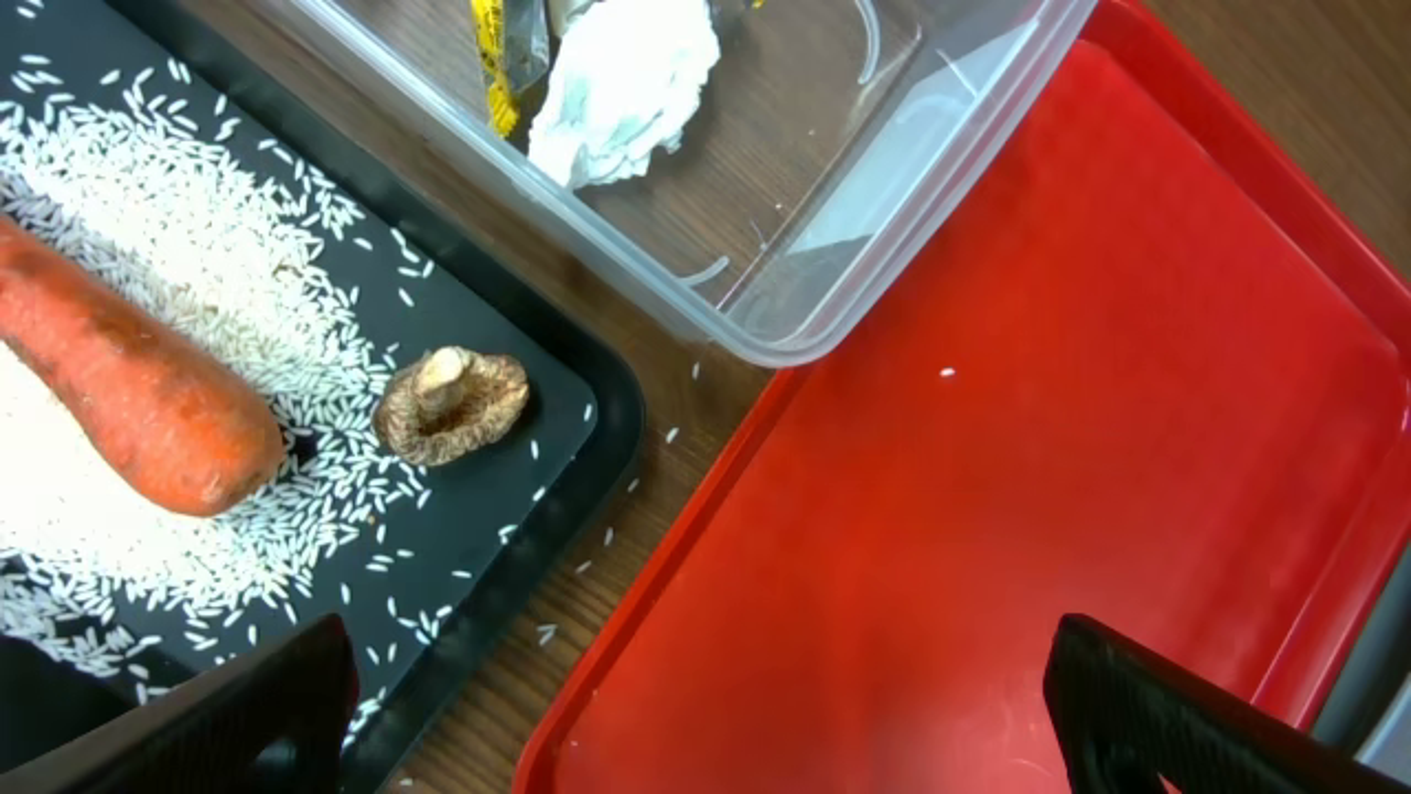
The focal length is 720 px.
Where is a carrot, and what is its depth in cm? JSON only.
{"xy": [168, 411], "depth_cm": 18.6}
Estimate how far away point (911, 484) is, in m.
0.284
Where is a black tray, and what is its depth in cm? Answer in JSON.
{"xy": [501, 316], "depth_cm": 24.3}
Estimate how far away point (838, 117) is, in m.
0.275
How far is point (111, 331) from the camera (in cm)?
18.9
